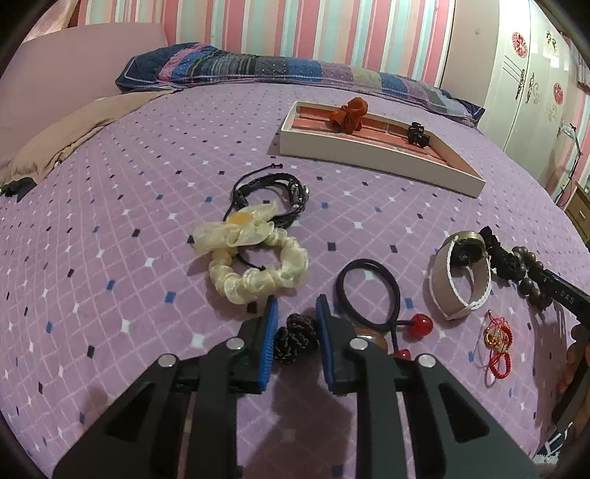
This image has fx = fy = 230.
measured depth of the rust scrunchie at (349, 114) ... 0.365 m.
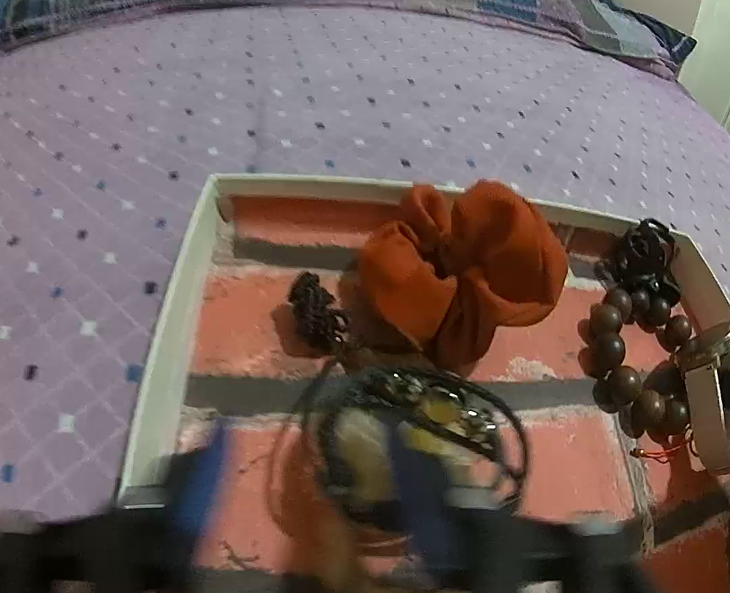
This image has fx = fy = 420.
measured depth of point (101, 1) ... 0.530 m.
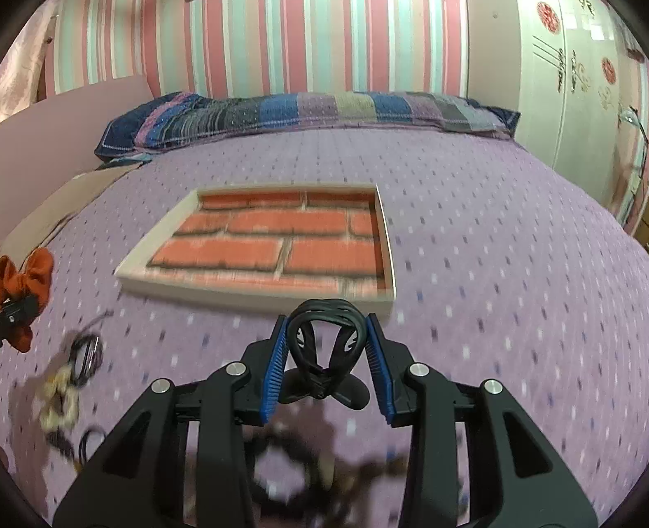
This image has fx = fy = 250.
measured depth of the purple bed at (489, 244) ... 0.322 m.
